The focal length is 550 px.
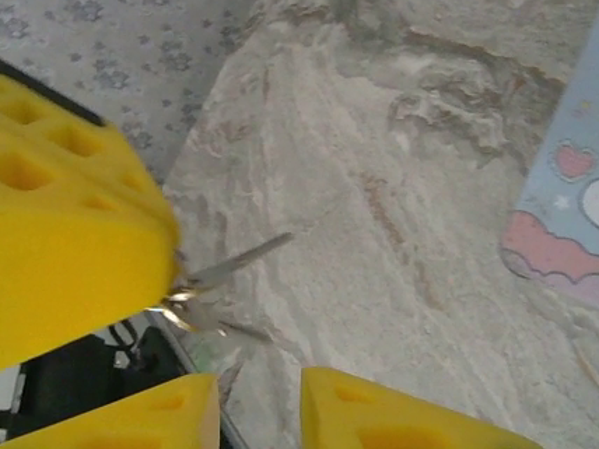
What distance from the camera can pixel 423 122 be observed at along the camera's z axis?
386 mm

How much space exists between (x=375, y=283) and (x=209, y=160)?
29.0 centimetres

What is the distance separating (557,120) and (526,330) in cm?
11.5

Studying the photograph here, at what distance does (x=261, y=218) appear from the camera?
49.1cm

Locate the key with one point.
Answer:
(241, 256)

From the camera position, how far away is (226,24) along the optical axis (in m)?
0.707

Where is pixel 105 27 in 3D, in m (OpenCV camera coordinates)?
(-0.234, -0.239, 0.629)

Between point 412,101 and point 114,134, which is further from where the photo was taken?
point 412,101

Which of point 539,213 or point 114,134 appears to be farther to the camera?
point 539,213

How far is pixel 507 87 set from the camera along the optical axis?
0.345m

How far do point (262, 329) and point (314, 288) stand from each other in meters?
0.062

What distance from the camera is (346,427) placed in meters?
0.073

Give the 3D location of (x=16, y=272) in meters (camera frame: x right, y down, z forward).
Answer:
(-0.044, 0.007, 0.082)

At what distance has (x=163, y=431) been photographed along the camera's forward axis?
0.071 metres

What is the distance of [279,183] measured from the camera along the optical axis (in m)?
0.488

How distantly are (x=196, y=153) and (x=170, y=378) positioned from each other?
25.8 centimetres

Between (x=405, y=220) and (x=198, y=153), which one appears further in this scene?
(x=198, y=153)

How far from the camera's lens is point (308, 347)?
1.317 feet
